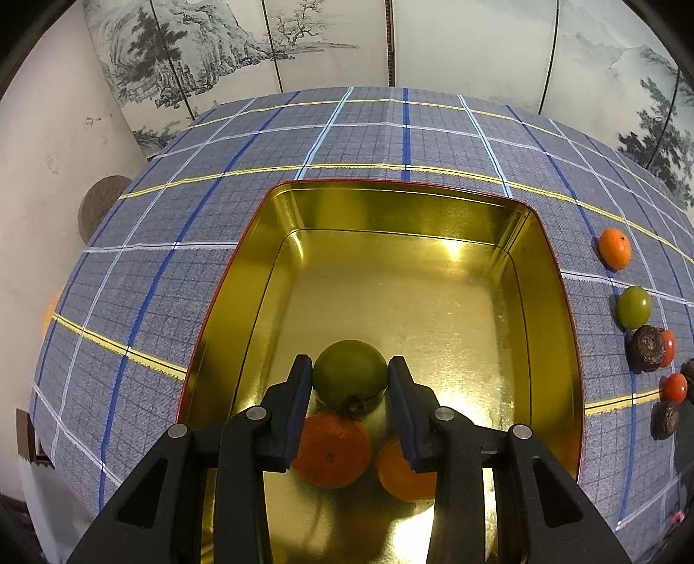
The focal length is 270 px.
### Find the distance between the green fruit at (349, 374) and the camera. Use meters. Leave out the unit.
0.110

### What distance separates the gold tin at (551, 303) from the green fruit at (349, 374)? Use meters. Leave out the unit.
0.114

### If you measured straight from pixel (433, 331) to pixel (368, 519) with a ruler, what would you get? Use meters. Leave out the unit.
0.114

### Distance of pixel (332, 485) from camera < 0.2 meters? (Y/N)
Y

